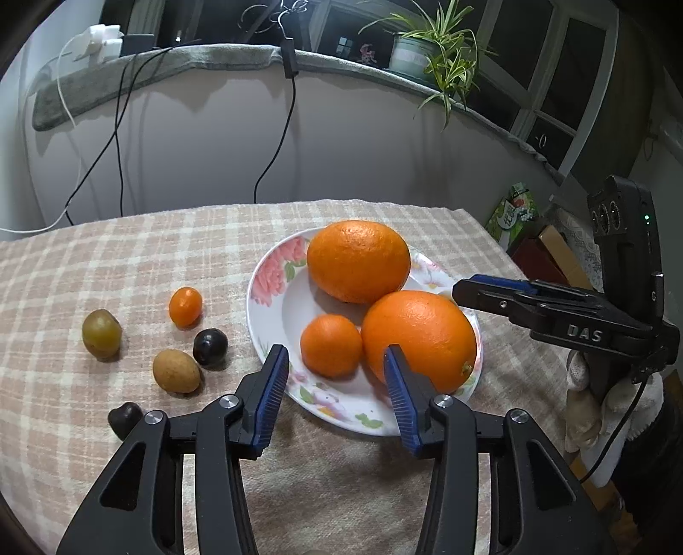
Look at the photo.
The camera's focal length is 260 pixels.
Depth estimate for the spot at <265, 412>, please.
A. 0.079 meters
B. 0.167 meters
A
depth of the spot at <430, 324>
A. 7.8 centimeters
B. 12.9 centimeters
B
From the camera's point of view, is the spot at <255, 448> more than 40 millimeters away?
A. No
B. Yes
B
